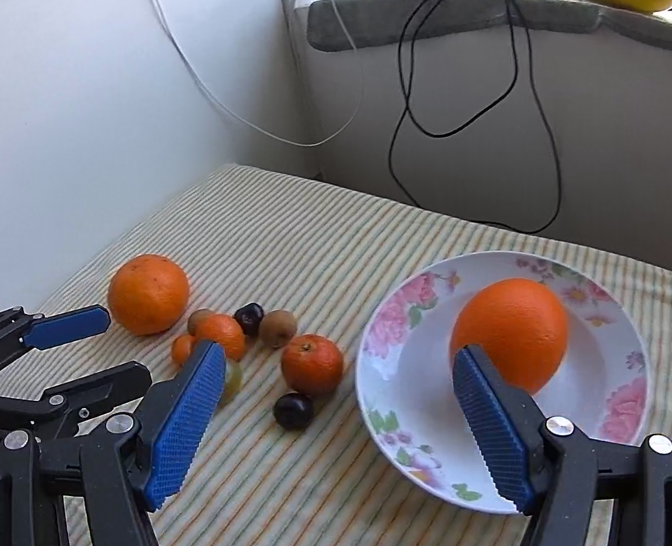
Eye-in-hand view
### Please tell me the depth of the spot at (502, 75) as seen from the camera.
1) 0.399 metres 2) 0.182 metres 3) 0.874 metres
1)

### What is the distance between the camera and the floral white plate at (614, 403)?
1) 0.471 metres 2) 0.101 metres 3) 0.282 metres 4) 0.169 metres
4)

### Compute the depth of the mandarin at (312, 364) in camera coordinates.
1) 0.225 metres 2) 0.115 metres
1)

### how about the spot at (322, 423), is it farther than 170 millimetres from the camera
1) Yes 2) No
1)

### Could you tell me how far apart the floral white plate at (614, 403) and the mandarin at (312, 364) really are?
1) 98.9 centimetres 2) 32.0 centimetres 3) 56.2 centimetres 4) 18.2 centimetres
4)

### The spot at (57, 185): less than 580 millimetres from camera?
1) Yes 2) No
1)

